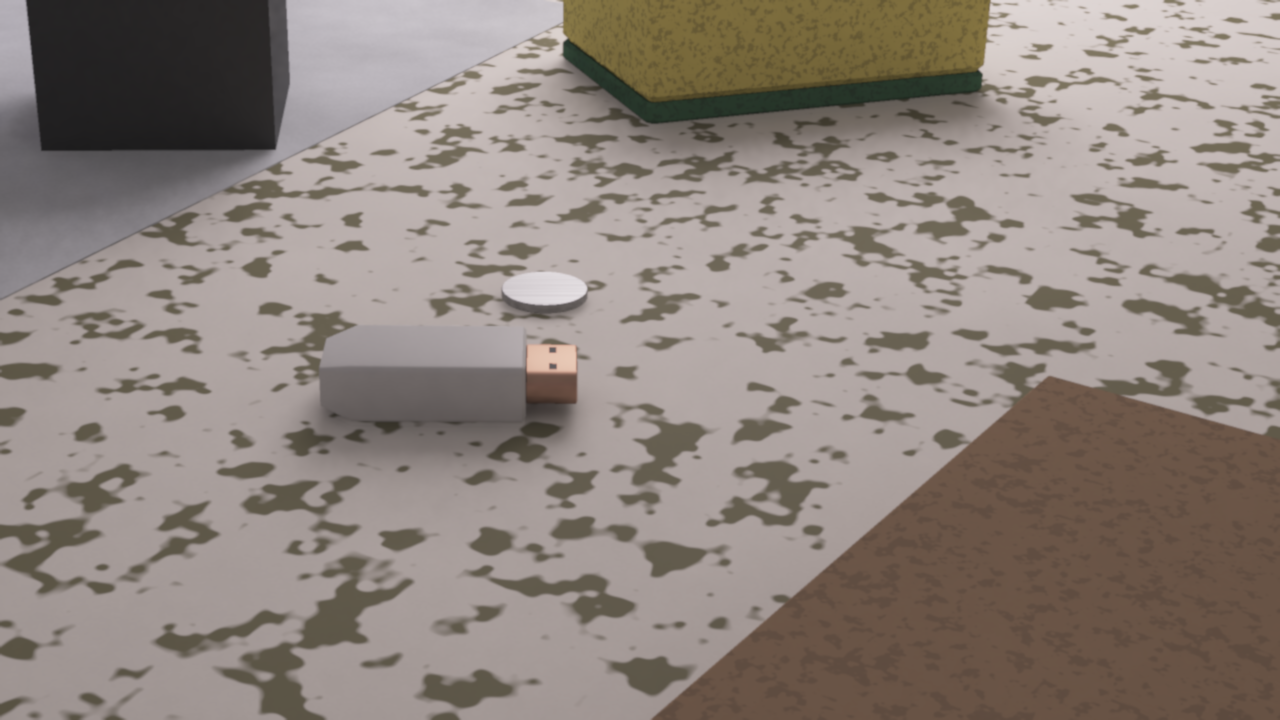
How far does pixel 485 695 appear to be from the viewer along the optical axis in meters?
0.29

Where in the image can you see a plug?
(443,373)

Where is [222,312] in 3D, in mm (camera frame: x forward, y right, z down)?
(414, -88, -10)

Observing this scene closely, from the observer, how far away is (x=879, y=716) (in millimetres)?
251

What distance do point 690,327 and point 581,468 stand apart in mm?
68

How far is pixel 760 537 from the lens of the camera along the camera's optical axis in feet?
1.10

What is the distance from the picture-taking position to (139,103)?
499 mm

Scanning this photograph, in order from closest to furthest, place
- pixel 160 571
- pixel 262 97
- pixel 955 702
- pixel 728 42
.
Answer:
pixel 955 702, pixel 160 571, pixel 262 97, pixel 728 42

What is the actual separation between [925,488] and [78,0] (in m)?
0.28

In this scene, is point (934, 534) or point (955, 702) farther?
point (934, 534)

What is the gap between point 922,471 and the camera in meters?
0.36

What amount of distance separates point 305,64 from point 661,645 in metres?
0.32

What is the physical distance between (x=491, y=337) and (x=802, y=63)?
0.20 meters

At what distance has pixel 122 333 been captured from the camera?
0.40 meters

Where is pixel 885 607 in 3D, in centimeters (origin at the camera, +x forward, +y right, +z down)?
(27.5, 3.4, 3.5)

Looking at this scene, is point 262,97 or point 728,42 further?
point 728,42

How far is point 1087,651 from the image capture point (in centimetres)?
26.6

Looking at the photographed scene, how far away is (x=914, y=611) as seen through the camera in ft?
0.90
